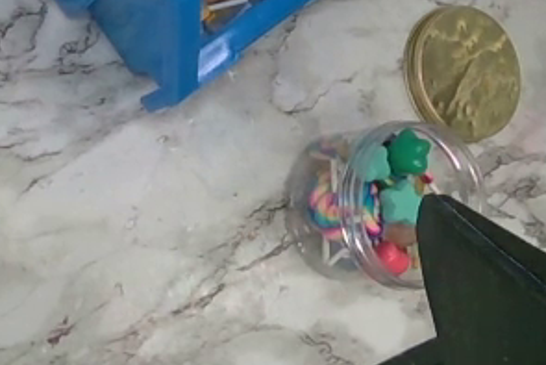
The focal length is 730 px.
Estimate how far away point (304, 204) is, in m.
0.378
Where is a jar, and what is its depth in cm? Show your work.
Pixel: (359, 184)
Opposite edges: (385, 125), (385, 284)
Span in pixels = 284 - 125 = 159 px
True span ≈ 7.9 cm
Depth = focal length * true span / span in pixels = 730 * 7.9 / 159 = 36.3 cm
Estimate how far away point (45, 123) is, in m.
0.335
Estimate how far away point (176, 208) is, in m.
0.359
